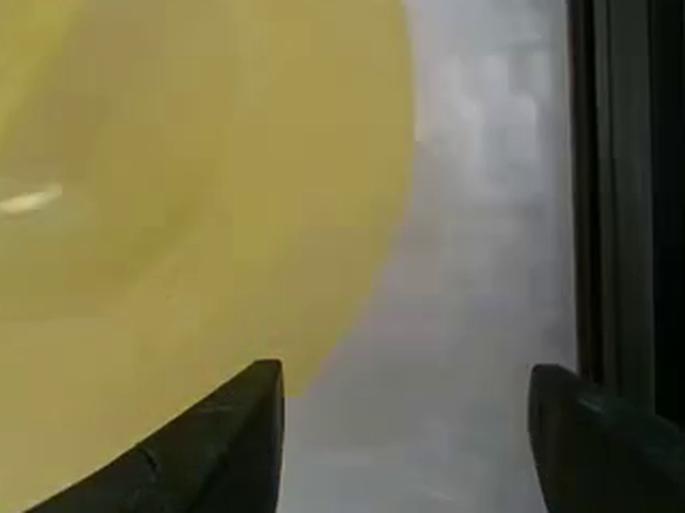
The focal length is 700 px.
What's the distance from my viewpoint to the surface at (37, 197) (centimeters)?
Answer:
about 15.0 cm
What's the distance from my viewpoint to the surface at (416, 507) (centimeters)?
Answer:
about 15.2 cm
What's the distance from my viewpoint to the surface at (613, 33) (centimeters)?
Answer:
about 13.2 cm
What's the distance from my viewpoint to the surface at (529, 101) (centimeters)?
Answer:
about 14.8 cm
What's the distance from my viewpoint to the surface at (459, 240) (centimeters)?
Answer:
about 15.1 cm
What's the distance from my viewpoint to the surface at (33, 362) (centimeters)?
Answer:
about 15.4 cm
